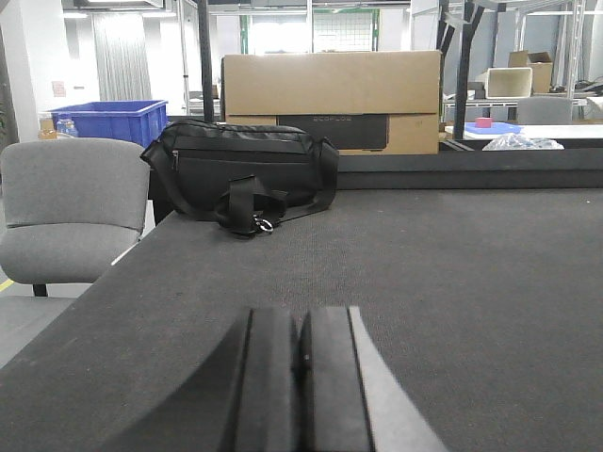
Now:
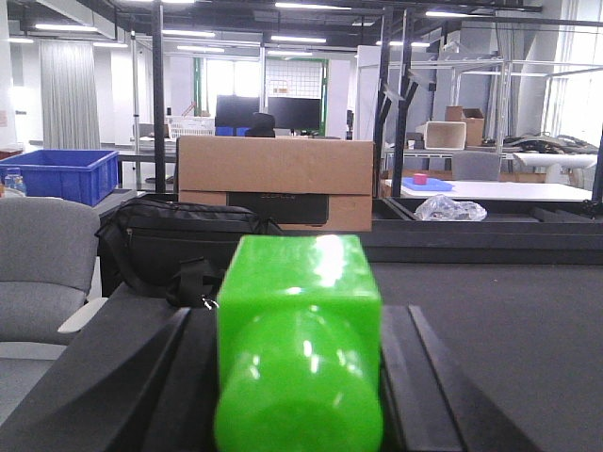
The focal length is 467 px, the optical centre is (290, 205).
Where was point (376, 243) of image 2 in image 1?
[445, 167]
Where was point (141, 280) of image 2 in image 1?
[190, 204]
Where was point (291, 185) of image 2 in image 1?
[347, 105]
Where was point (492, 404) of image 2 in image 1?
on the gripper
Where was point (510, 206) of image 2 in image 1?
[590, 145]
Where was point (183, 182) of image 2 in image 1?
[229, 107]
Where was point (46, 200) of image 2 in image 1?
[96, 140]
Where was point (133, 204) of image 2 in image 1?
[178, 124]
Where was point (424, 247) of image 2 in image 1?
[500, 170]
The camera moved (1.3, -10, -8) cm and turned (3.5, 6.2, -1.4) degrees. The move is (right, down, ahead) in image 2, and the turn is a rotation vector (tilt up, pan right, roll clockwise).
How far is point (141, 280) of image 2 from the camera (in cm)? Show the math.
Same point in image 1: (190, 204)
Lens distortion: small
With the camera's turn undone = (190, 204) rotated by (-3.5, -6.2, 1.4) degrees = (135, 230)
Parallax in y = 230 − 280 = -50 px
Pixels from centre = 230 − 205 = 25 px
Depth = (focal length × move down − pixels from centre × move ahead) ÷ parallax = (467 × (-10) − 25 × (-8)) ÷ (-50) = (-4670 − (-200)) ÷ (-50) = -4470 ÷ (-50) = 89.4 cm
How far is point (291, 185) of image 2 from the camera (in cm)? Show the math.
Same point in image 1: (347, 105)
Lens distortion: small
With the camera's turn undone = (347, 105) rotated by (-3.5, -6.2, 1.4) degrees = (298, 136)
Parallax in y = 136 − 185 = -49 px
Pixels from centre = 136 − 205 = -69 px
Depth = (focal length × move down − pixels from centre × move ahead) ÷ parallax = (467 × (-10) − (-69) × (-8)) ÷ (-49) = (-4670 − 552) ÷ (-49) = -5222 ÷ (-49) = 106.6 cm
